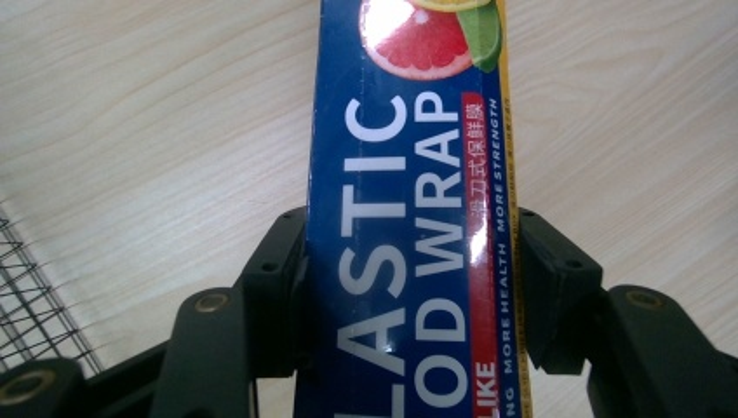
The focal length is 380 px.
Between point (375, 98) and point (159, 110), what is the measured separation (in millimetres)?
165

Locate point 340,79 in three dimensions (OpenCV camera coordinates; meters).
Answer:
(-0.007, -0.033, 0.095)

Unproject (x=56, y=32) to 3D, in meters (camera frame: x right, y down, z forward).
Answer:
(-0.168, -0.095, 0.201)

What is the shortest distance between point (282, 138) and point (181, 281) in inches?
3.77

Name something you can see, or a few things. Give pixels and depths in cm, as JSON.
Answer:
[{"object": "long plastic wrap box", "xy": [409, 253], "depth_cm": 8.3}]

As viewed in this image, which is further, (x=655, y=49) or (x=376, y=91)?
(x=655, y=49)

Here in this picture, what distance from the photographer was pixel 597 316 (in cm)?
7.1

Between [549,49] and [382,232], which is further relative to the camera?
[549,49]

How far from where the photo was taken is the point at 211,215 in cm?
20.8

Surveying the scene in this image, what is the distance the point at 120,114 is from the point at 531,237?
0.712 feet

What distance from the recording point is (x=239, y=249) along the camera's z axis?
20.9cm

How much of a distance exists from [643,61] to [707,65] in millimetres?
49

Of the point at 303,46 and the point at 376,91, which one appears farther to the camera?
the point at 303,46

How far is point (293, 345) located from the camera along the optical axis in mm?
76

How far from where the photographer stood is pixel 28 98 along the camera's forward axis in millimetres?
198

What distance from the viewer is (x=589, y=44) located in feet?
0.80

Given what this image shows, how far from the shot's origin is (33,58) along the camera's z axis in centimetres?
19.9

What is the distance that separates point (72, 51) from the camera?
0.20 metres
